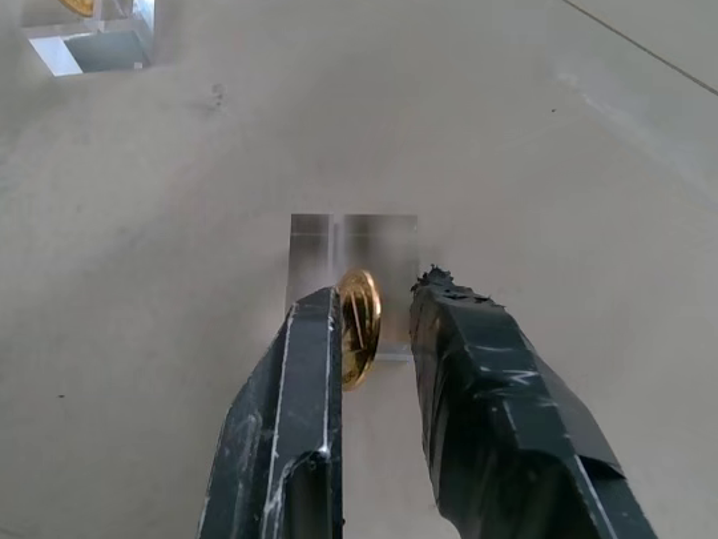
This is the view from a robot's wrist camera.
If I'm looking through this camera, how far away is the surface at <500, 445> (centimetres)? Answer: Estimated at 6.2 centimetres.
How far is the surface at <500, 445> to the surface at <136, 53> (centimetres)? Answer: Approximately 15.7 centimetres.
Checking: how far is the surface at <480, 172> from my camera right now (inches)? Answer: Its depth is about 5.8 inches.
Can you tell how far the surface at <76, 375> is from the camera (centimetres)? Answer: Close to 12.1 centimetres.
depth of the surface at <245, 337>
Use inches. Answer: About 5.0 inches from the camera.
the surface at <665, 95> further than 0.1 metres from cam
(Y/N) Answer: Y
